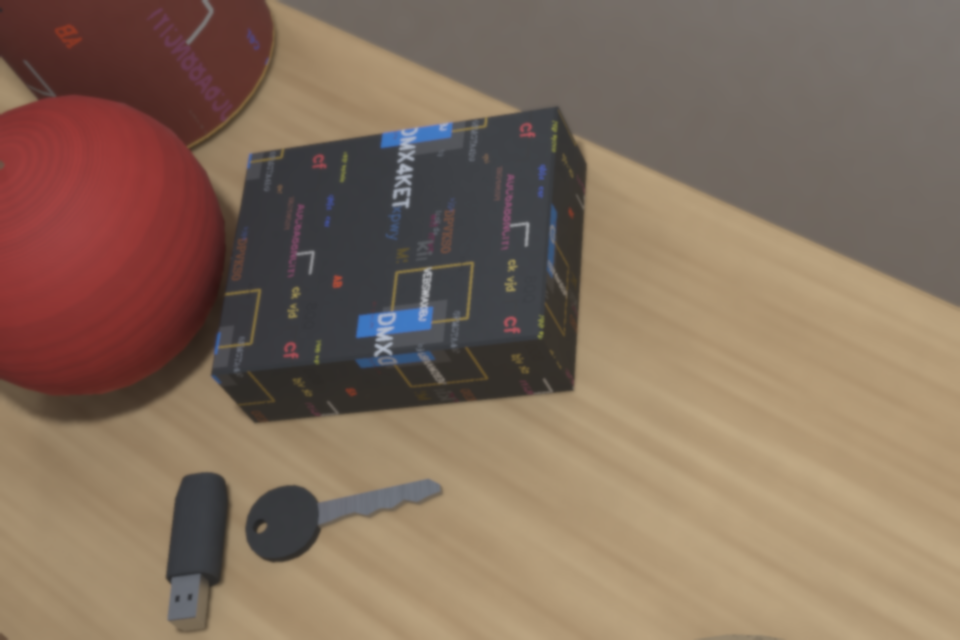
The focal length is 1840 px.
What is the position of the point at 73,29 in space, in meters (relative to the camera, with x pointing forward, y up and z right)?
(0.505, 0.080, -0.112)

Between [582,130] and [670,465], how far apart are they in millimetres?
497

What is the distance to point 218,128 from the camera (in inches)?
21.71

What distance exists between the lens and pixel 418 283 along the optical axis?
0.464 meters

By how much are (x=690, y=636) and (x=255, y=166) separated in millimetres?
179

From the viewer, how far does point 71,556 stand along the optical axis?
49.2 cm

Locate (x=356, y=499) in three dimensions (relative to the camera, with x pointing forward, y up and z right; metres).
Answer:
(0.468, -0.046, -0.031)

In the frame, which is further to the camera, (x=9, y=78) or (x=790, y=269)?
(x=9, y=78)

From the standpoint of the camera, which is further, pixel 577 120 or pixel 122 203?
pixel 577 120

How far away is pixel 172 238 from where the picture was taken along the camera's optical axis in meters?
0.472

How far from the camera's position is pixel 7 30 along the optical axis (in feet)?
1.667

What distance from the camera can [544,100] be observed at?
0.924 metres

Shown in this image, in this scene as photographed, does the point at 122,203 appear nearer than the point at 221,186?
Yes

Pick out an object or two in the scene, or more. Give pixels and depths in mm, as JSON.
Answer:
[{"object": "box", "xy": [406, 270], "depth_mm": 468}]

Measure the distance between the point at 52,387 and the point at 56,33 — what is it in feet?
0.325

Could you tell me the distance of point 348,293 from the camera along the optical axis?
0.470 meters

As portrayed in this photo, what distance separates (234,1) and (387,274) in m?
0.118

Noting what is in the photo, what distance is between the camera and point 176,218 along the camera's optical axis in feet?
1.555
